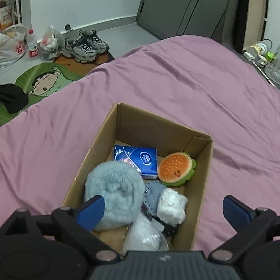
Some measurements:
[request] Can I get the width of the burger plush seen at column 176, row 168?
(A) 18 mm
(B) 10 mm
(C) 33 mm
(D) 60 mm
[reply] (D) 60 mm
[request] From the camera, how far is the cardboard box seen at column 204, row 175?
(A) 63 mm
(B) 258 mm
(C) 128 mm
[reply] (B) 258 mm
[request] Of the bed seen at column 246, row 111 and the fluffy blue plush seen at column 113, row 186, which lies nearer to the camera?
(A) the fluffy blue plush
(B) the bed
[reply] (A) the fluffy blue plush
